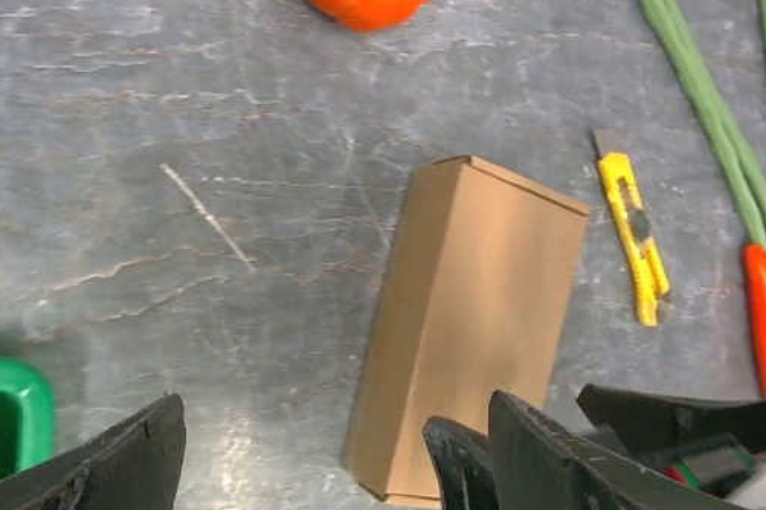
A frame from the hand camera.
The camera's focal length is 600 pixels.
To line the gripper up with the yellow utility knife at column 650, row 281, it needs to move 22.4 cm right.
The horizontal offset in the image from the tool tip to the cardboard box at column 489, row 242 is 7.9 cm right.
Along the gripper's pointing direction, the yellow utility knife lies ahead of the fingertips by 22.2 cm.
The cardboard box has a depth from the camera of 31.2 cm.
